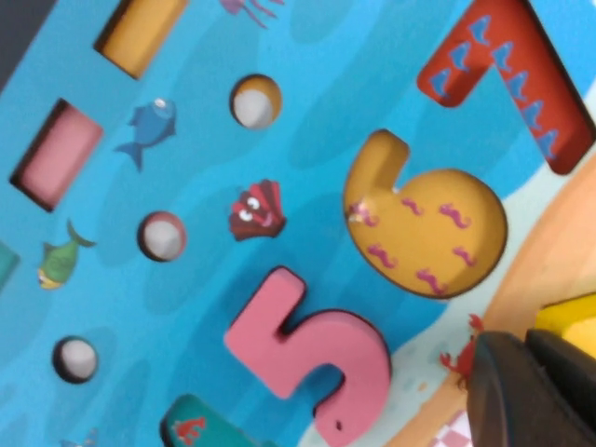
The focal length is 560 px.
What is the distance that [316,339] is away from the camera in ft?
0.41

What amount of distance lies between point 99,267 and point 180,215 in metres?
0.02

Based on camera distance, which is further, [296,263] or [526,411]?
[296,263]

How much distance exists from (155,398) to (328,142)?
0.07 metres

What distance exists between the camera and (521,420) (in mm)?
81

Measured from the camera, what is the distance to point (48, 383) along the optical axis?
0.14 m

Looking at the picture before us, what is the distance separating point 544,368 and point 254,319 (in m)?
0.06

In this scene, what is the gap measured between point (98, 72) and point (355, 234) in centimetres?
7.2

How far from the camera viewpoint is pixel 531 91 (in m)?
0.12

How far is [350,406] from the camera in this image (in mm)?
125

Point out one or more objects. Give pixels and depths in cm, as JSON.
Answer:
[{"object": "board", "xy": [186, 234], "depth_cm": 13.5}]

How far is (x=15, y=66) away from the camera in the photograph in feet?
0.46

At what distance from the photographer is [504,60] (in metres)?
0.12

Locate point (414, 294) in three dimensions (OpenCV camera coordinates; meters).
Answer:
(0.026, 0.015, 0.128)

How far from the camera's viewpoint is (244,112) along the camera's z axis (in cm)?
13.3

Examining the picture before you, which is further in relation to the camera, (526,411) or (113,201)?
(113,201)

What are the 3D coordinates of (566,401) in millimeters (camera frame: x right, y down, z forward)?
(41, 27, 88)
